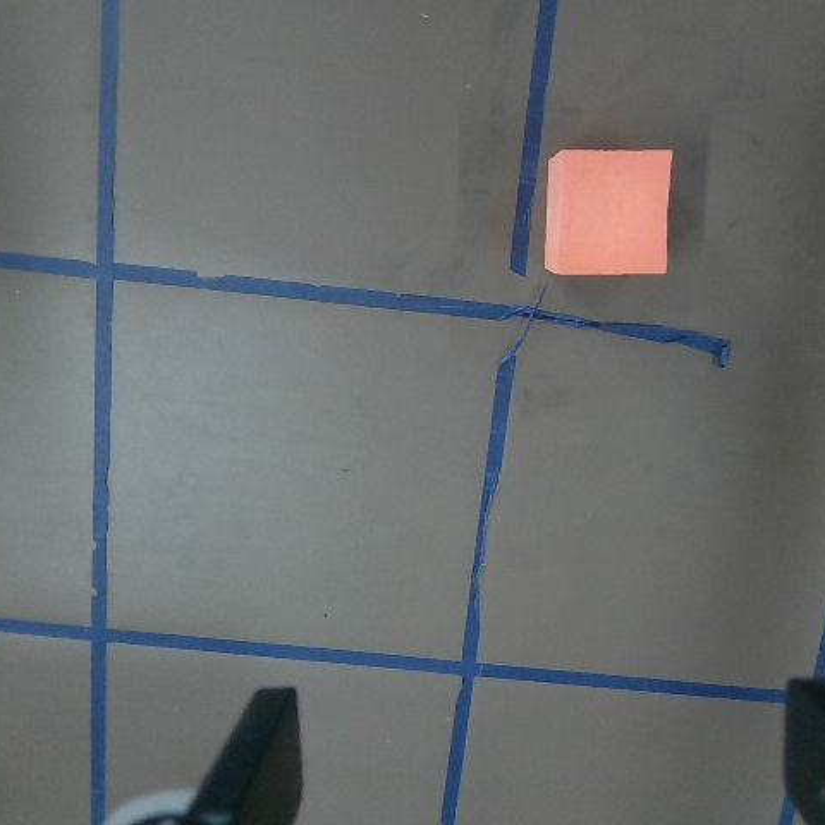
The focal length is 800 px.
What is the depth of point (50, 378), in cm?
48.9
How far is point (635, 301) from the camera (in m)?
0.486
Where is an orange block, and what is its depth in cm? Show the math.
Location: (605, 193)
Edge pixels: (608, 150), (608, 274)
Span in pixels = 274 - 150 = 124 px
Real span ≈ 6.3 cm
Depth = focal length * real span / span in pixels = 800 * 6.3 / 124 = 40.6 cm
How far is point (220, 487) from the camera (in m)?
0.505
